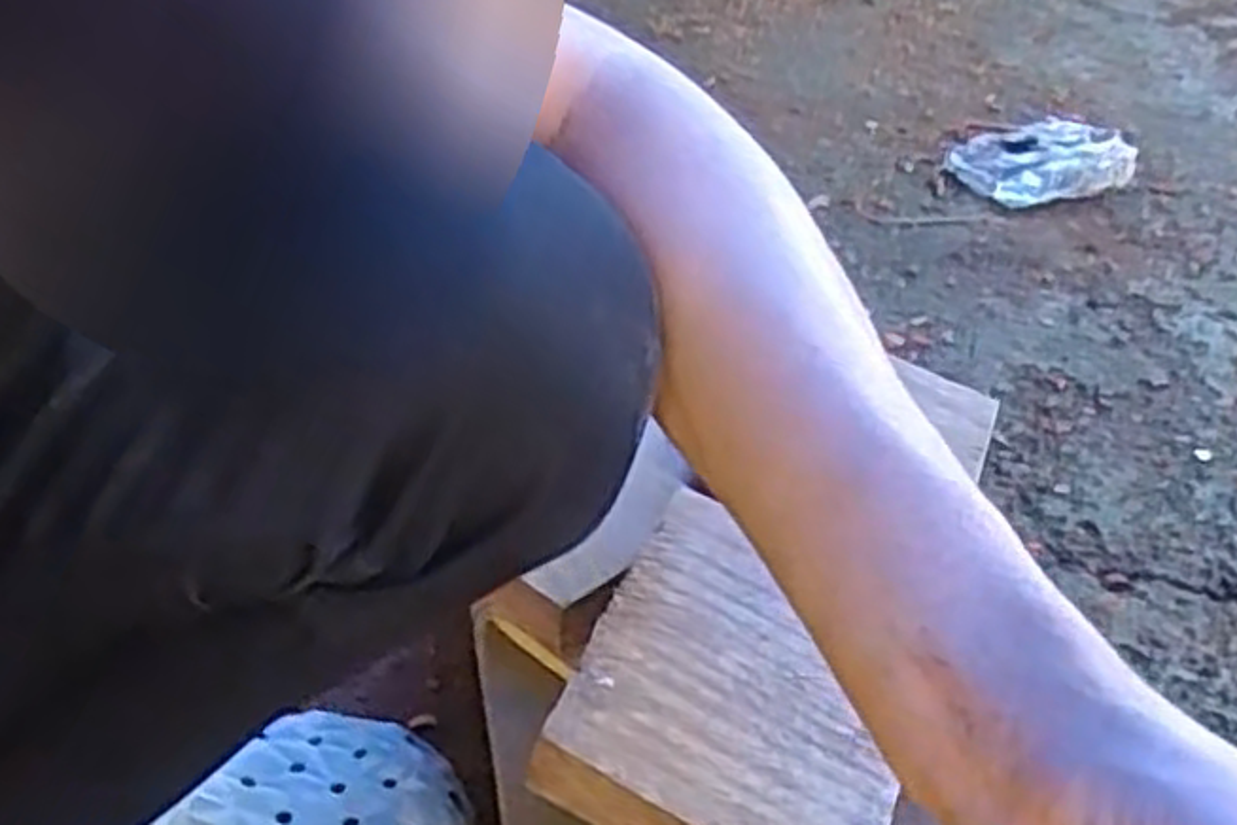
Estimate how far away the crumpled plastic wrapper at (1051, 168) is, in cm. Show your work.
Endpoints: (953, 177), (1134, 146)
True size ≈ 18.2 cm
Apparent size = √((1134 − 953)² + (177 − 146)²) = 184 px
Focal length ≈ 1200 px
Depth = focal length × true size / apparent size = 1200 × 18.2 / 184 = 118.7 cm
